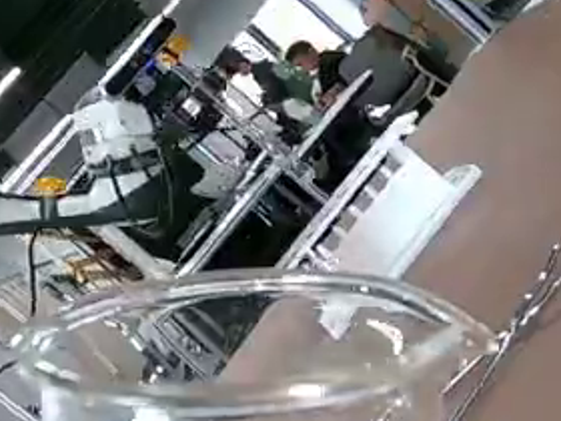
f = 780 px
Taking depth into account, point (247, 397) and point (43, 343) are 4 cm apart.
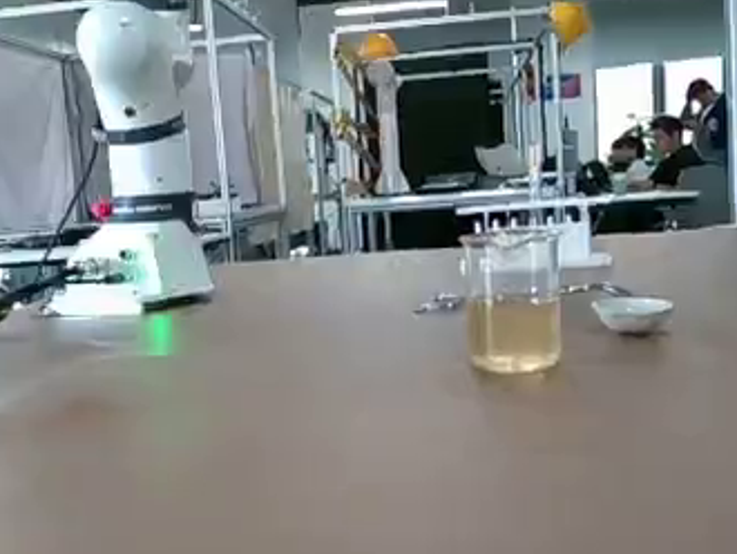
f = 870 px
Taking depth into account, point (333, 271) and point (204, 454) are 103 cm apart.
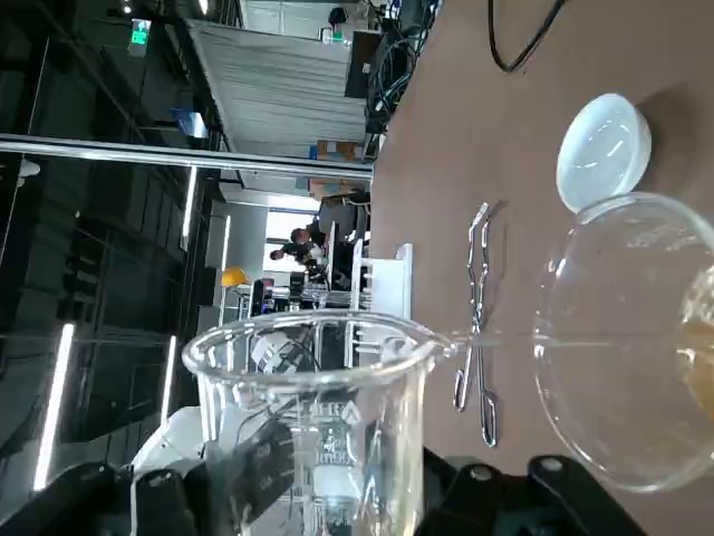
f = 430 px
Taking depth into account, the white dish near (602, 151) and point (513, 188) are 15 cm apart.
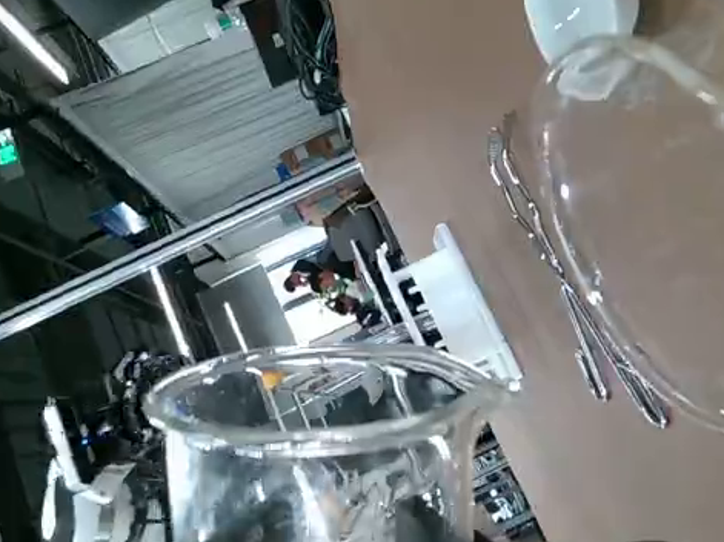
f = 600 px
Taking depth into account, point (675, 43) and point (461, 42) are 23 cm apart.
